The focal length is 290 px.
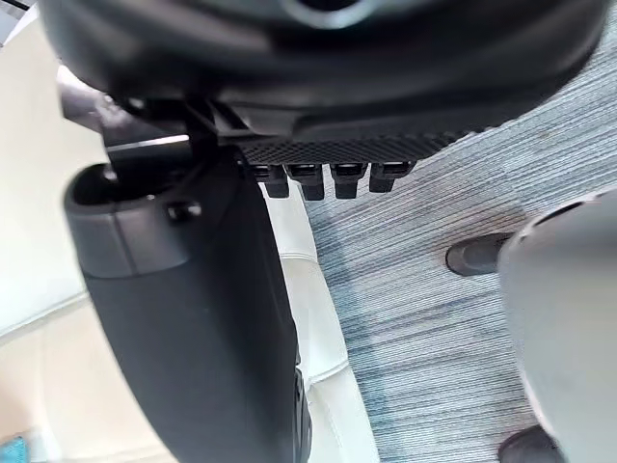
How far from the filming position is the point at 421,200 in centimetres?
56.5

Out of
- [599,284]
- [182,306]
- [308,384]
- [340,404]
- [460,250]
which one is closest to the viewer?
[182,306]

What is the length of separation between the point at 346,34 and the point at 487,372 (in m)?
0.60

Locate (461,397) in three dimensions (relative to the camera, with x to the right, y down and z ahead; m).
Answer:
(0.256, 0.283, 0.509)

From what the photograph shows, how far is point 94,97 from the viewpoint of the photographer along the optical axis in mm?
46

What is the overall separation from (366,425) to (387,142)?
544 mm

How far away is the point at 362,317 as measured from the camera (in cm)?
58.0

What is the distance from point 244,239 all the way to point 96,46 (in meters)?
0.04

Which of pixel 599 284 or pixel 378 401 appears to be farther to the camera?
pixel 378 401

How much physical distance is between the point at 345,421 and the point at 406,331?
20.5 cm

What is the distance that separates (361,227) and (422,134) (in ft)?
1.80

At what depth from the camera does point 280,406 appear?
0.06m

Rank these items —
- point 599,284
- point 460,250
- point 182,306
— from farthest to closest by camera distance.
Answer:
point 460,250
point 599,284
point 182,306

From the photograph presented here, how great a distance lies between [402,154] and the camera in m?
0.08

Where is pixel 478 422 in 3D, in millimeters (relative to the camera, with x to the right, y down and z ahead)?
(280, 320, 496)

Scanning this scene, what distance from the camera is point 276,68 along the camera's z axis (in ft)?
0.14

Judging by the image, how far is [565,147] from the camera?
48.8cm

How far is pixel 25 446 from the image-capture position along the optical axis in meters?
0.32

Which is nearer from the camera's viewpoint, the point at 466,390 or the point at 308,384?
the point at 308,384

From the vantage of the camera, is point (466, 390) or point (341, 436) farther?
point (466, 390)

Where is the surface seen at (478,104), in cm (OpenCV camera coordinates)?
(2.6, -2.1, 4.7)

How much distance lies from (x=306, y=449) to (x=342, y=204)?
56.1 centimetres

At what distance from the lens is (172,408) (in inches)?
2.06
